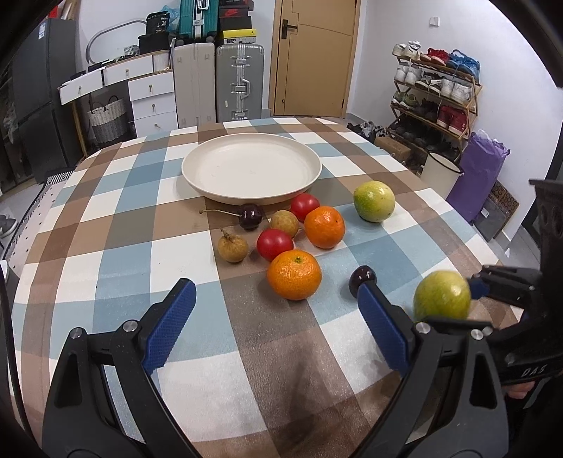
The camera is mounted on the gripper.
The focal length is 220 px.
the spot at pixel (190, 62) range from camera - 157cm.
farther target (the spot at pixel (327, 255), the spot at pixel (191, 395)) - The spot at pixel (327, 255).
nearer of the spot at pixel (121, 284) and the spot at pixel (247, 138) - The spot at pixel (121, 284).
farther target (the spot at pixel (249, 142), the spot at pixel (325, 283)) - The spot at pixel (249, 142).
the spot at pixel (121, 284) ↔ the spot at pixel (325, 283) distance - 25cm.
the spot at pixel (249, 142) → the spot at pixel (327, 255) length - 33cm.
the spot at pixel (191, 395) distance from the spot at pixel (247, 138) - 49cm.
